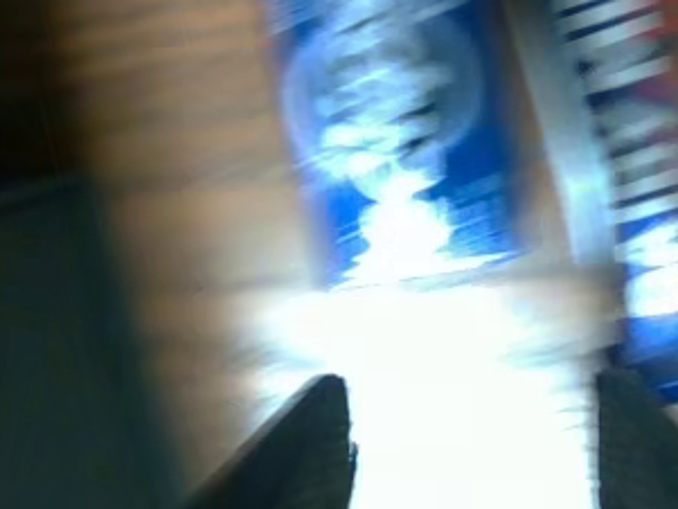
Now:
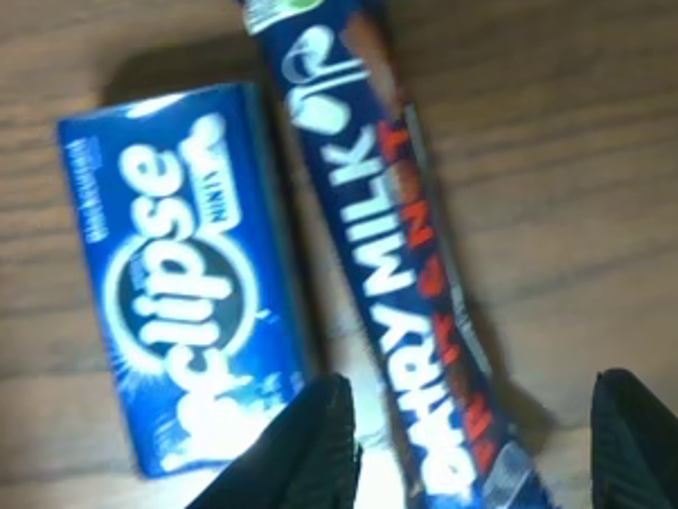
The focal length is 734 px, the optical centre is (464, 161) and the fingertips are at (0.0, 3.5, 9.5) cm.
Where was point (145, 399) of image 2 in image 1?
[326, 208]
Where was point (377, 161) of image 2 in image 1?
out of view
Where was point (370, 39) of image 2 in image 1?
out of view
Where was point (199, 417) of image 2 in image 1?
[384, 227]
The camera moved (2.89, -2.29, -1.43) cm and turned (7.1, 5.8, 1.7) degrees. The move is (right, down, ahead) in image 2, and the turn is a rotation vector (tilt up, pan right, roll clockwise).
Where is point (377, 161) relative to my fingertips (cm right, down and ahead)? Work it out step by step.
In image 1: out of view, so can't triangulate
Depth by eye ≈ 14.0 cm
Right of the camera = (x − centre x) × depth / focal length = (377 − 464) × 14.0 / 734 = -1.7 cm
Down from the camera = (y − centre y) × depth / focal length = (161 − 161) × 14.0 / 734 = 0.0 cm
From the fingertips = (right, down, depth) − fingertips = (-1.7, 0.0, 14.0) − (0.0, 3.5, 9.5) = (-1.7, -3.5, 4.5) cm
If I closed now, would that point be between the fingertips? no
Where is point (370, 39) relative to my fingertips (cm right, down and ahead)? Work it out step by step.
In image 1: out of view, so can't triangulate
Depth by eye ≈ 14.4 cm
Right of the camera = (x − centre x) × depth / focal length = (370 − 464) × 14.4 / 734 = -1.8 cm
Down from the camera = (y − centre y) × depth / focal length = (39 − 161) × 14.4 / 734 = -2.4 cm
From the fingertips = (right, down, depth) − fingertips = (-1.8, -2.4, 14.4) − (0.0, 3.5, 9.5) = (-1.8, -5.9, 4.9) cm
If I closed now, would that point be between the fingertips? no
